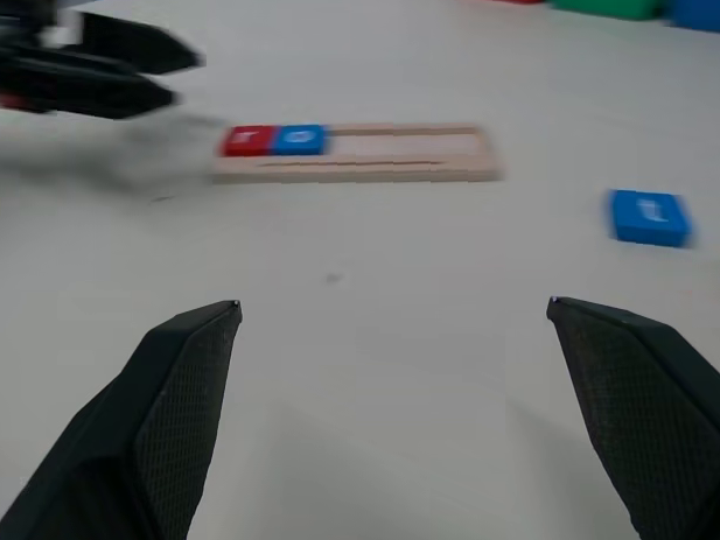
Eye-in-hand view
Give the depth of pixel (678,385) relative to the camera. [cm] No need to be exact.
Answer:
Roughly 6 cm
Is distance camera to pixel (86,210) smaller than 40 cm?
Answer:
Yes
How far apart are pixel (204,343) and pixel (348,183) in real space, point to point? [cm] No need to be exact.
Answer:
Roughly 19 cm
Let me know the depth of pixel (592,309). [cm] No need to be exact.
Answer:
Roughly 9 cm
